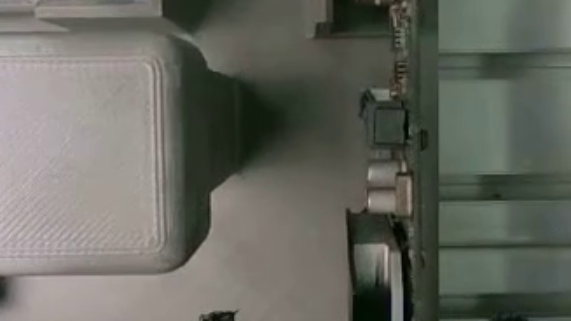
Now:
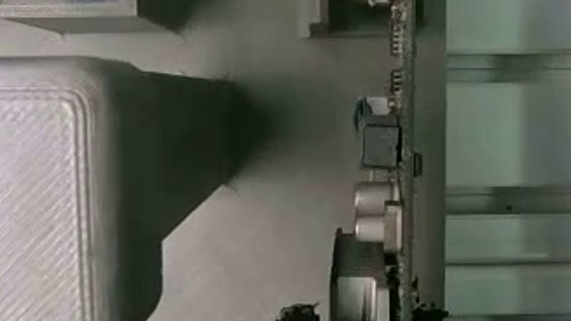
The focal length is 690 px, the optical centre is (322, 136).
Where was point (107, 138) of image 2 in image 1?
[177, 93]
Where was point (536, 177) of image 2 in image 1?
[522, 165]
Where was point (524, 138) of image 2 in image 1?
[510, 130]
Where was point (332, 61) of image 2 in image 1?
[334, 60]
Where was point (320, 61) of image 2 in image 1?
[323, 60]
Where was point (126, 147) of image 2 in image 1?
[189, 102]
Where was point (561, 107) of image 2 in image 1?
[544, 101]
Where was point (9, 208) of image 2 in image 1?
[102, 146]
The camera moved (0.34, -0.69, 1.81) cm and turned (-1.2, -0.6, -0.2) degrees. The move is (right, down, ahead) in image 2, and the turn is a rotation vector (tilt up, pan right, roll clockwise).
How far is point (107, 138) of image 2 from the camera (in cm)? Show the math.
Same point in image 1: (177, 93)
Lens distortion: small
Without the rotation = (177, 93) rotated by (1.2, 0.6, 0.2) degrees = (184, 78)
Disparity in x = 184 - 107 = 77 px
Pixels from centre = 184 - 322 = -138 px
Depth = (focal length · move right - pixels from centre · move ahead) / disparity = (690 · 0.34 - (-138) · 1.81) / 77 = (234.6 - (-249.78)) / 77 = 484.38 / 77 = 6.3 cm
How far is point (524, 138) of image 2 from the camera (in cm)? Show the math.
Same point in image 1: (510, 130)
Lens distortion: small
Without the rotation = (510, 130) rotated by (1.2, 0.6, 0.2) degrees = (518, 116)
Disparity in y = 116 - 138 = -22 px
Pixels from centre = 116 - 136 = -20 px
Depth = (focal length · move down - pixels from centre · move ahead) / disparity = (690 · (-0.69) - (-20) · 1.81) / (-22) = (-476.1 - (-36.2)) / (-22) = -439.9 / (-22) = 20.0 cm
